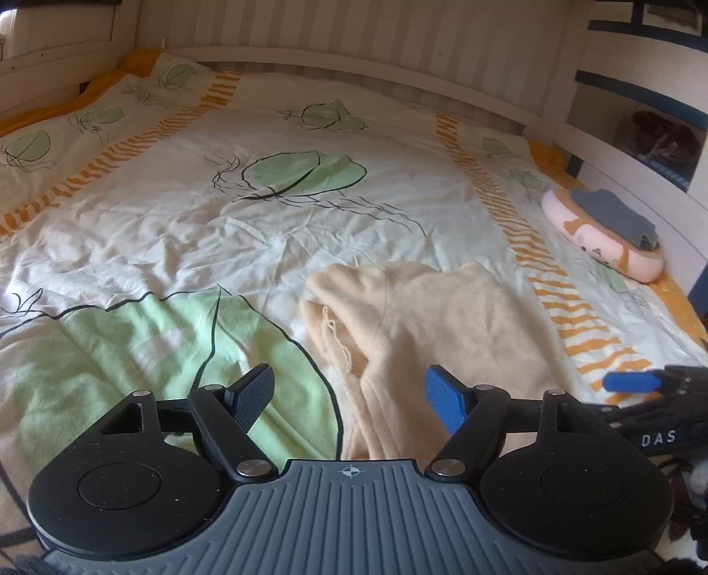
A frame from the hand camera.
Question: Please estimate how far the spot at column 222, row 150 lies from the spot at column 465, row 375. (Unit: centimetres) A rough figure will do. Digits only.
Answer: 67

Question: Which lies at the greater depth: the spot at column 358, row 134 or the spot at column 96, row 119?
Answer: spot at column 358, row 134

Question: Quick check: how far is the spot at column 96, row 119 from the spot at column 207, row 32? (Unit: centimetres) A rough figure will do. Digits only.
Answer: 71

Question: Does the gap between the lens and the spot at column 207, row 32 exceed 200 centimeters?
Answer: nope

Question: I need to know which is nearer the camera, the spot at column 334, row 287 or the spot at column 170, row 449.
Answer: spot at column 170, row 449

Question: The spot at column 222, row 150 — depth? (Unit: centimetres) A rough figure will do. Digits only.
Answer: 63

Question: How far is the spot at column 465, row 375 from me, looking through this camera? (Unit: centimetres) A rough figure will do. Digits only.
Answer: 21

Question: What distance is there between the spot at column 170, row 449 and the spot at column 334, row 287? (Unit: centimetres) A rough figure will do. Digits only.
Answer: 22

